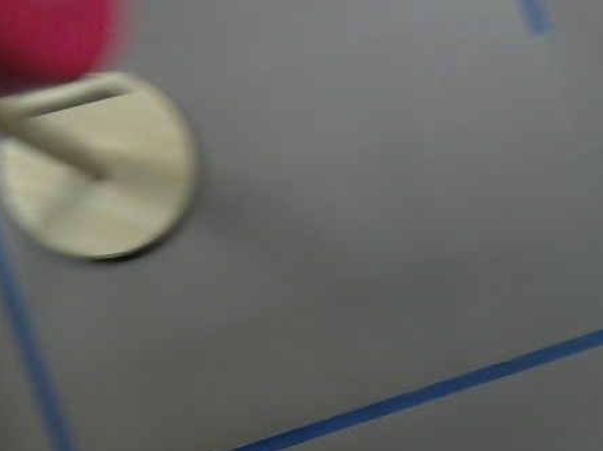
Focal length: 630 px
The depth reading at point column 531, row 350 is 0.42 meters.
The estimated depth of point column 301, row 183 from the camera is 0.42 meters.
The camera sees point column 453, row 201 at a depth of 0.42 meters.
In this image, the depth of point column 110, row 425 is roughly 0.41 meters.
